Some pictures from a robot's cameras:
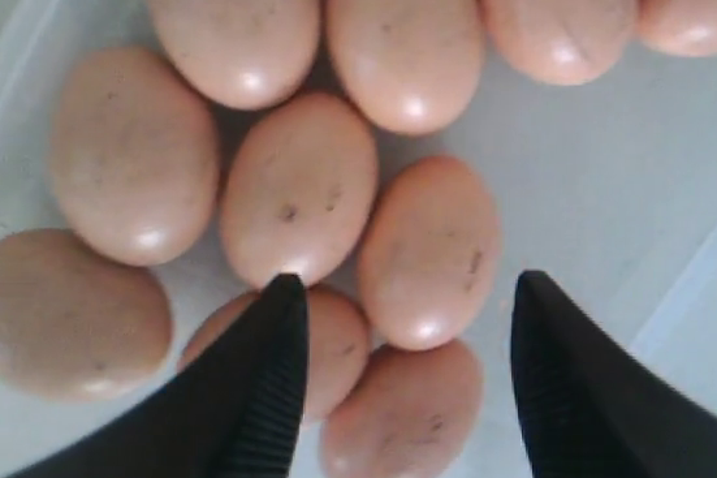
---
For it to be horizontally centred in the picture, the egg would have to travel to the right.
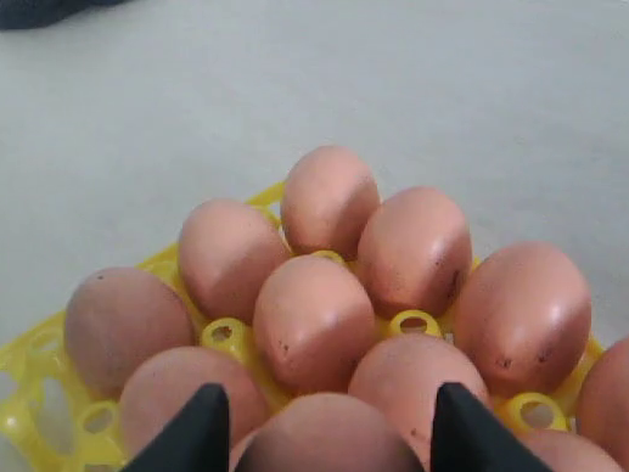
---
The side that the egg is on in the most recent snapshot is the right.
